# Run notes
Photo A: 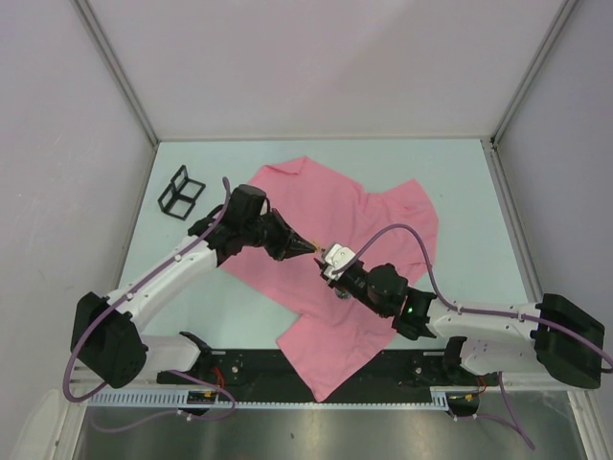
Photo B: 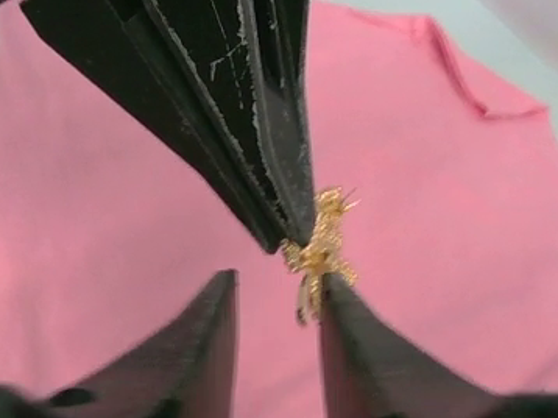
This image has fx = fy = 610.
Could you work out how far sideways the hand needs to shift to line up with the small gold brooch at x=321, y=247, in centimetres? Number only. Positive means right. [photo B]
1.2
